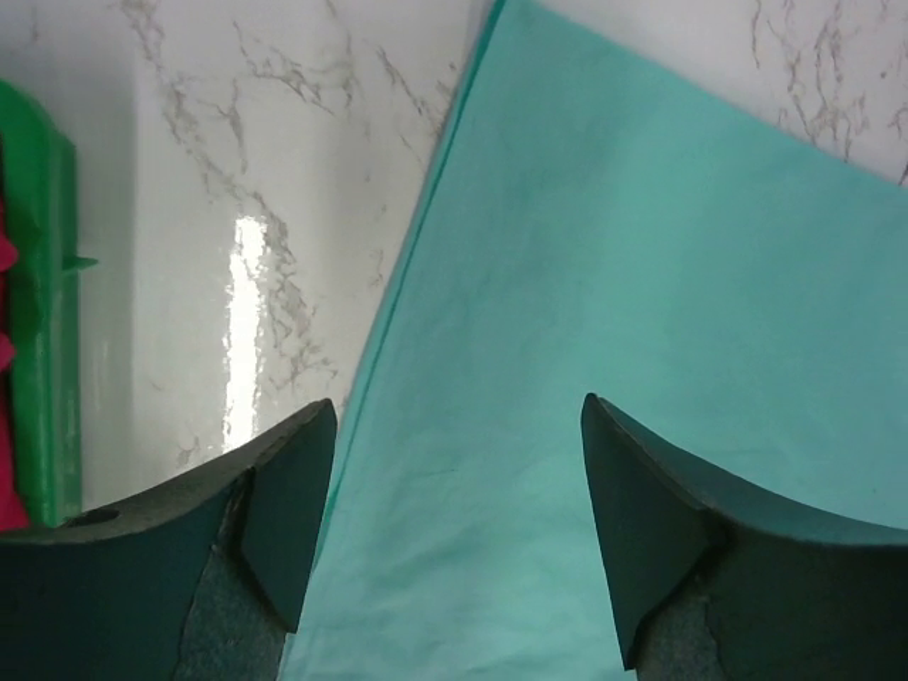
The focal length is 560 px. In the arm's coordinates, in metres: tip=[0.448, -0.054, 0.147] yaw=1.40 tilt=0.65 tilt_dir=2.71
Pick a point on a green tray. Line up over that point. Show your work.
Green tray: at (39, 156)
Where the gripper would land: (406, 315)
Offset right in the picture: about -0.123 m
Offset up in the picture: about 0.070 m
Picture right, in the arm's axes = (cos(yaw), sin(yaw)) = (cos(1.40), sin(1.40)) = (0.170, 0.985)
Picture up, in the arm's axes = (-sin(yaw), cos(yaw)) = (-0.985, 0.170)
Move = offset right * picture right + offset up * picture up = -0.123 * (0.170, 0.985) + 0.070 * (-0.985, 0.170) = (-0.090, -0.109) m
Goal = tip + move = (0.448, -0.054) + (-0.090, -0.109) = (0.358, -0.163) m
Distance to move = sqrt((-0.090)^2 + (-0.109)^2) = 0.141 m
Already lined up (within 0.02 m)? 0.141 >= 0.02, so no
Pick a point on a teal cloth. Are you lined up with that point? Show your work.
Teal cloth: at (622, 240)
Where the gripper would land: (406, 315)
Offset right in the picture: about 0.113 m
Offset up in the picture: about 0.035 m
Picture right, in the arm's axes = (cos(yaw), sin(yaw)) = (cos(1.40), sin(1.40)) = (0.170, 0.985)
Picture up, in the arm's axes = (-sin(yaw), cos(yaw)) = (-0.985, 0.170)
Move = offset right * picture right + offset up * picture up = 0.113 * (0.170, 0.985) + 0.035 * (-0.985, 0.170) = (-0.015, 0.117) m
Goal = tip + move = (0.448, -0.054) + (-0.015, 0.117) = (0.433, 0.063) m
Distance to move = sqrt((-0.015)^2 + 0.117^2) = 0.118 m
Lined up (within 0.02 m)? 0.118 >= 0.02, so no
